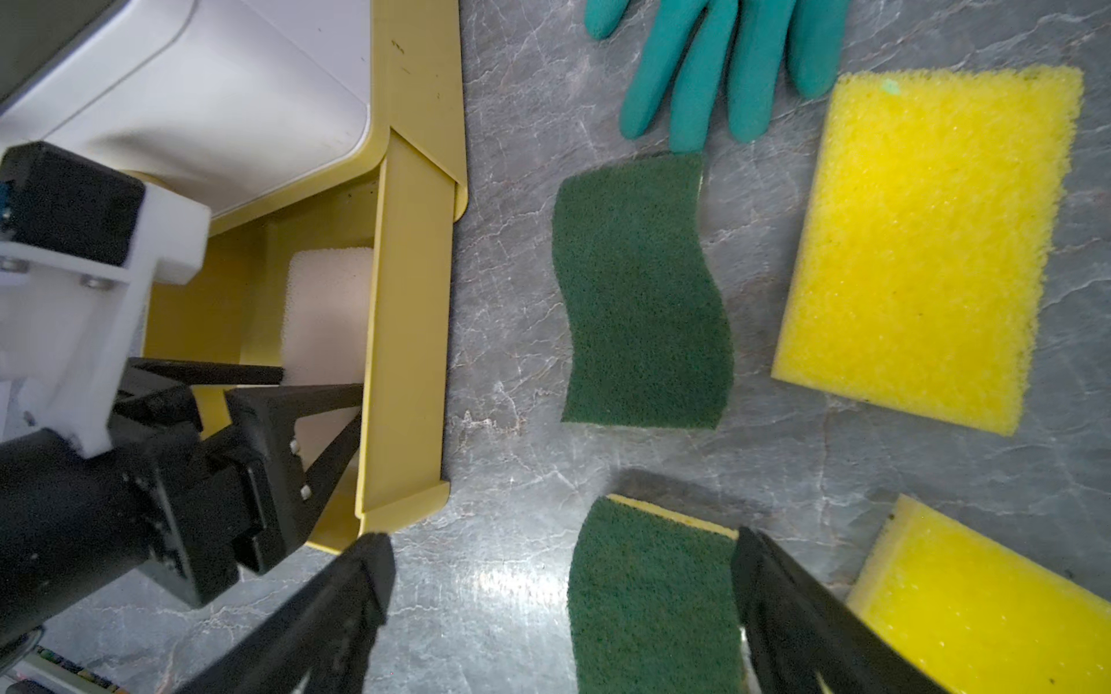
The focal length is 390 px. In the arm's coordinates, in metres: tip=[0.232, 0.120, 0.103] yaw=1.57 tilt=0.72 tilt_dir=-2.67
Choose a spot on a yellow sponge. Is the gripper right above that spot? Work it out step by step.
Yellow sponge: at (943, 162)
Where the gripper would land: (630, 492)
Offset right in the image ≈ 0.118 m
Offset up in the image ≈ 0.116 m
Image right, in the arm's axes = (cos(yaw), sin(yaw)) = (cos(1.57), sin(1.57)) = (0.001, 1.000)
Image up, in the arm's axes = (-sin(yaw), cos(yaw)) = (-1.000, 0.001)
Move = offset right · image right + offset up · image up = 0.118 · (0.001, 1.000) + 0.116 · (-1.000, 0.001) = (-0.116, 0.118) m
New position = tip + move = (0.232, 0.120) + (-0.116, 0.118) = (0.116, 0.238) m
Distance to move = √((-0.116)² + 0.118²) = 0.165 m
Lined up (within 0.02 m)? 0.165 ≥ 0.02, so no
